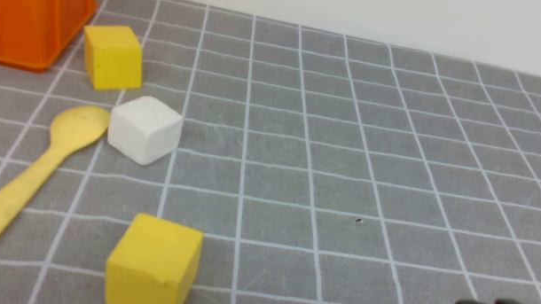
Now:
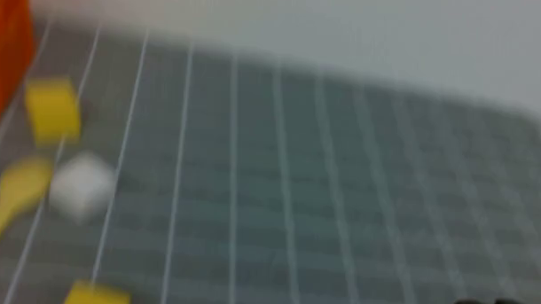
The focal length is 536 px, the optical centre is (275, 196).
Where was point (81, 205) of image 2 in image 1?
[143, 145]
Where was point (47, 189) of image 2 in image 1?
[105, 132]
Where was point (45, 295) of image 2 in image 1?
[101, 236]
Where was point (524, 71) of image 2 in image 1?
out of view
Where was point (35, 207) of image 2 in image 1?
[91, 150]
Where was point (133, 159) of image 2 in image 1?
[197, 112]
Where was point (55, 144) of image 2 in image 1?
[113, 94]
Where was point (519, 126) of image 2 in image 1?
out of view
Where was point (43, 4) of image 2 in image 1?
out of view
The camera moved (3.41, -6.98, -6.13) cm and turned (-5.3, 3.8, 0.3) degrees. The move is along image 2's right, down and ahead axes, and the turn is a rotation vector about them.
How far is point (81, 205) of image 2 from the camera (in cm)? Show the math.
Match in image 1: (143, 145)
Lens distortion: small
With the camera's turn undone = (143, 145) rotated by (5.3, -3.8, -0.3) degrees = (102, 94)
Shift in y = 94 - 205 = -111 px
Pixels from centre = 94 - 196 = -102 px
Depth = (focal length * move down - pixels from centre * move ahead) / shift = (536 * (-6.98) - (-102) * (-6.13)) / (-111) = (-3741.28 - 625.26) / (-111) = -4366.54 / (-111) = 39.3 cm
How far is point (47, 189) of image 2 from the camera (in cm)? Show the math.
Match in image 1: (105, 132)
Lens distortion: small
With the camera's turn undone = (105, 132) rotated by (5.3, -3.8, -0.3) degrees = (61, 80)
Shift in y = 80 - 189 = -109 px
Pixels from centre = 80 - 196 = -116 px
Depth = (focal length * move down - pixels from centre * move ahead) / shift = (536 * (-6.98) - (-116) * (-6.13)) / (-109) = (-3741.28 - 711.08) / (-109) = -4452.36 / (-109) = 40.8 cm
